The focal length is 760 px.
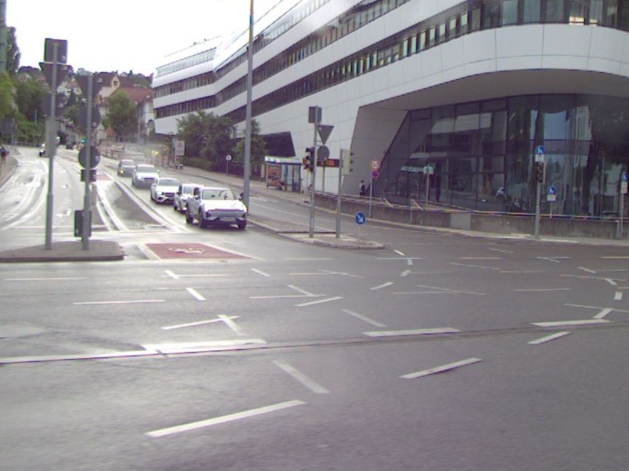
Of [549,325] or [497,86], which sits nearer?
[549,325]

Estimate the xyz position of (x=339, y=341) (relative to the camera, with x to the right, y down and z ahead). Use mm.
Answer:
(286, 1250, 9366)

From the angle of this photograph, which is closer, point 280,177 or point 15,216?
point 15,216

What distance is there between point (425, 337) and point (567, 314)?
3.47m

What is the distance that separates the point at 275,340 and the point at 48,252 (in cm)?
1031

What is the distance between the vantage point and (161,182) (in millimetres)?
44858

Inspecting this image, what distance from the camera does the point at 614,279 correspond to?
17.8 meters

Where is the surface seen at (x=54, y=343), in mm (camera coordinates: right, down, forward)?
(-3045, 1216, 8669)

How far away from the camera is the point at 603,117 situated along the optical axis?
62859mm

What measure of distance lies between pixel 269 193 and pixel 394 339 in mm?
45710

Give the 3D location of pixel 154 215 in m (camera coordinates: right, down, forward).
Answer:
(-7.31, -0.87, 33.99)

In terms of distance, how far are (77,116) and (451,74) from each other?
3339cm

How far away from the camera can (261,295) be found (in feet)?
42.1

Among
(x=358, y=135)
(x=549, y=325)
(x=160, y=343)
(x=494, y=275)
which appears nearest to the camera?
(x=160, y=343)

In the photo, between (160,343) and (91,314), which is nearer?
(160,343)

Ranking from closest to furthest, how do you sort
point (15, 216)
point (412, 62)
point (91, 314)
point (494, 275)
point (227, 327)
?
point (227, 327) → point (91, 314) → point (494, 275) → point (15, 216) → point (412, 62)

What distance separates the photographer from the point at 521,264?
2062 cm

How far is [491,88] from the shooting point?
179ft

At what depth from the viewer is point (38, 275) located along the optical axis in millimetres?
14673

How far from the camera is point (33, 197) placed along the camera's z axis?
42349mm

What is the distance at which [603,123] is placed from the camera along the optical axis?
207 ft

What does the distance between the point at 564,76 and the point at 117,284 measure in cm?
4110

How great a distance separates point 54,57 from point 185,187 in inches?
800
